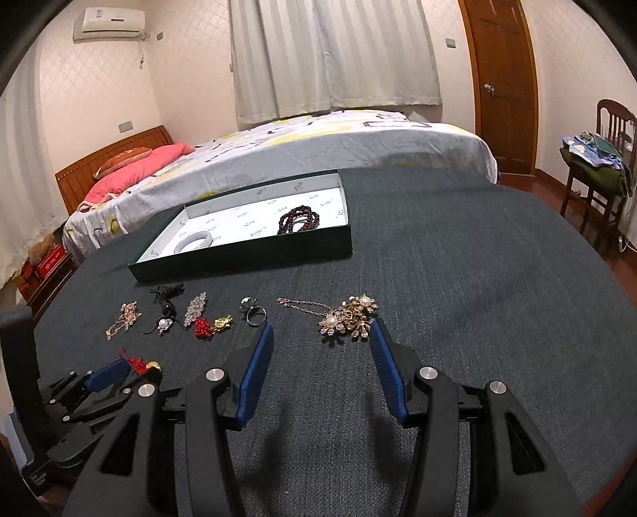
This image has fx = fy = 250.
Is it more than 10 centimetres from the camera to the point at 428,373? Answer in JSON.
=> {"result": false}
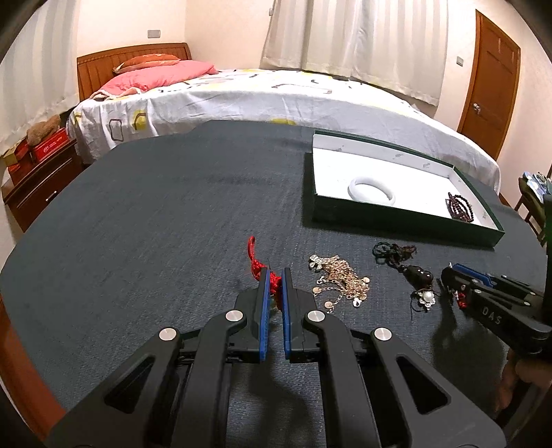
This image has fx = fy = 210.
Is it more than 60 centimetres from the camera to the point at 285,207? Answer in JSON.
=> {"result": false}
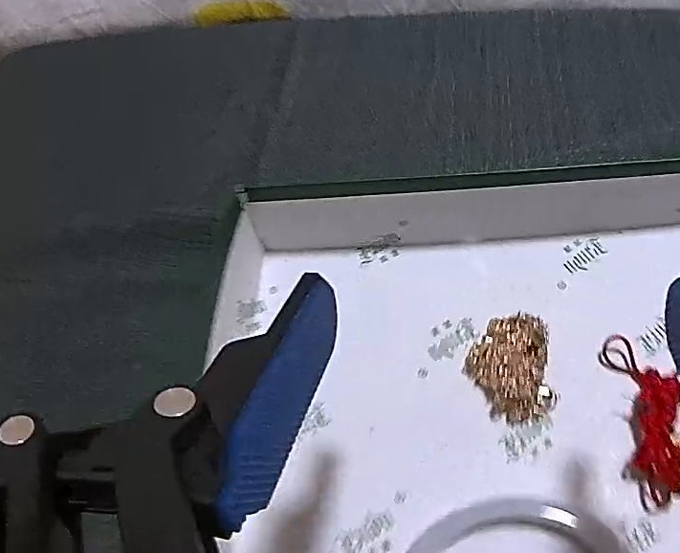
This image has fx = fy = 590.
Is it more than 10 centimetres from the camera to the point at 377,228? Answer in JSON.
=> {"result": true}
